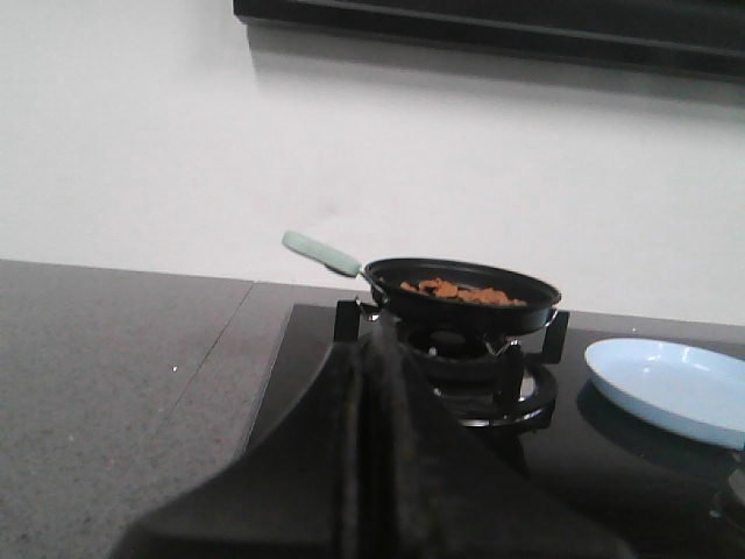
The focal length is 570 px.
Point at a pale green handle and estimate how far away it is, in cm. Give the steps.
Pixel: (323, 252)
Endpoints: (283, 234), (360, 273)
Apparent size = sqrt((360 - 283)^2 + (273 - 234)^2) = 86 px
Physical size: about 6.5 cm
Depth = focal length * physical size / apparent size = 570 * 6.5 / 86 = 43.1 cm
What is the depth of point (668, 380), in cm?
52.9
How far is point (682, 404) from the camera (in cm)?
48.2
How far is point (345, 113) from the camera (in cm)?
70.6
